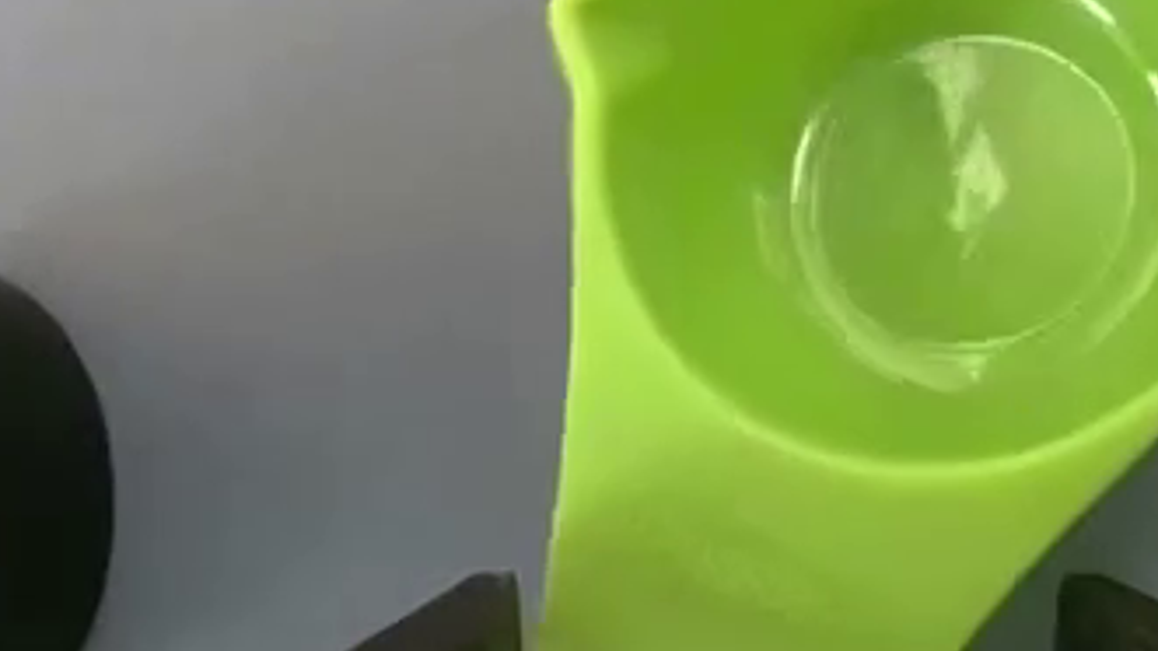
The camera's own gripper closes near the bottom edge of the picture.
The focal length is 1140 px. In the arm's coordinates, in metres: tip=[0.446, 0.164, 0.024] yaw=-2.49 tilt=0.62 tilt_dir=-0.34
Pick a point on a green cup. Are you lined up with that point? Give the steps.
Green cup: at (963, 169)
Where the gripper would land if it went straight down: (793, 620)
Offset right in the picture ≈ 0.016 m
Offset up in the picture ≈ 0.048 m
Picture right, in the arm's axes = (cos(yaw), sin(yaw)) = (cos(-2.49), sin(-2.49)) = (-0.795, -0.606)
Picture up, in the arm's axes = (-sin(yaw), cos(yaw)) = (0.606, -0.795)
Move = offset right * picture right + offset up * picture up = 0.016 * (-0.795, -0.606) + 0.048 * (0.606, -0.795) = (0.016, -0.048) m
New position = tip + move = (0.446, 0.164) + (0.016, -0.048) = (0.462, 0.116) m
Distance to move = sqrt(0.016^2 + (-0.048)^2) = 0.051 m
Lined up (within 0.02 m)? 0.051 >= 0.02, so no
